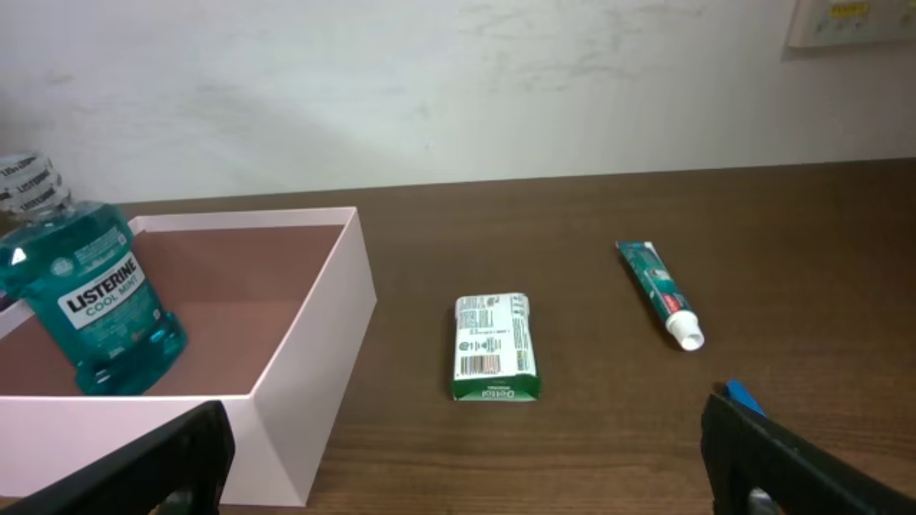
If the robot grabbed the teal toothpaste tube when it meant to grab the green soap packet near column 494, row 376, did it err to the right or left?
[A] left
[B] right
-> B
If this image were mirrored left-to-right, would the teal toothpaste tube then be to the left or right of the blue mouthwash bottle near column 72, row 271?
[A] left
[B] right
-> A
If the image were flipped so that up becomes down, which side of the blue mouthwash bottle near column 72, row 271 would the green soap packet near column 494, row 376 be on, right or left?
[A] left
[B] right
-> B
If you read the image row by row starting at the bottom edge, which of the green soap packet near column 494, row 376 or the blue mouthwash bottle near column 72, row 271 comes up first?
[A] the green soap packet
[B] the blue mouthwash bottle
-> A
